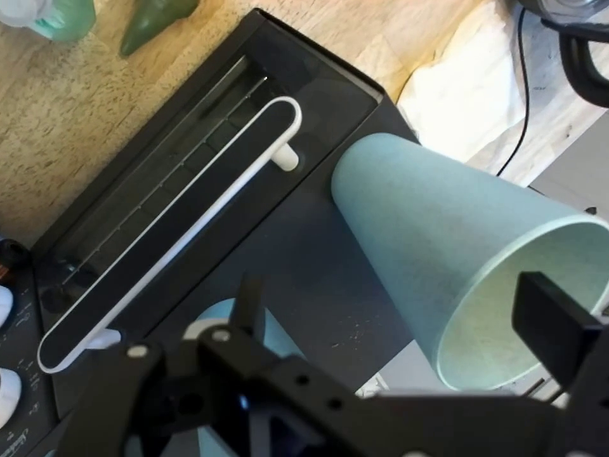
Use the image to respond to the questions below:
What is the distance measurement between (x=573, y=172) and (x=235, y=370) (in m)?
1.880

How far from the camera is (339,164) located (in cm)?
27.2

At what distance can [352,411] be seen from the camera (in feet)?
0.267

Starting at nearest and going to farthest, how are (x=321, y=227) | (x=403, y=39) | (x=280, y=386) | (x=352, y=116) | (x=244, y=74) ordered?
(x=280, y=386)
(x=352, y=116)
(x=321, y=227)
(x=244, y=74)
(x=403, y=39)

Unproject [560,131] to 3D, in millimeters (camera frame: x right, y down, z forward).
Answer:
(353, -135, 643)

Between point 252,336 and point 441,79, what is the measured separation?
1.541 ft

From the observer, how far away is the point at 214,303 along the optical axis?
289 mm

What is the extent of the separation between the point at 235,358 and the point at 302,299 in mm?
216

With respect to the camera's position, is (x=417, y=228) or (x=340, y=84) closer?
(x=417, y=228)

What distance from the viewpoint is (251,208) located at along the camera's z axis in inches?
10.98

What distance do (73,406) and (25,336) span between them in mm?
97

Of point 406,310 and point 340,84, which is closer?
point 406,310

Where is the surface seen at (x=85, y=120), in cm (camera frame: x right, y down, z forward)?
(-18.9, -9.3, 40.2)

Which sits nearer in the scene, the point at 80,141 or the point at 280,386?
the point at 280,386

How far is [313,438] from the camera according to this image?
8.0 cm

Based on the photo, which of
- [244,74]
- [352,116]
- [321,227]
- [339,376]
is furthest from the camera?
[339,376]

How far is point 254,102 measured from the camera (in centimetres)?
33.7

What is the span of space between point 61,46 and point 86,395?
357 millimetres

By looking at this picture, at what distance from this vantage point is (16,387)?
0.318 meters

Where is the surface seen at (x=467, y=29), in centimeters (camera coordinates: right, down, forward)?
(17.3, -21.1, 49.6)

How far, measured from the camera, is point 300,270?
30.4cm

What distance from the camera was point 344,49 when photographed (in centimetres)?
45.6

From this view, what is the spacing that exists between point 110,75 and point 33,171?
10.9 centimetres
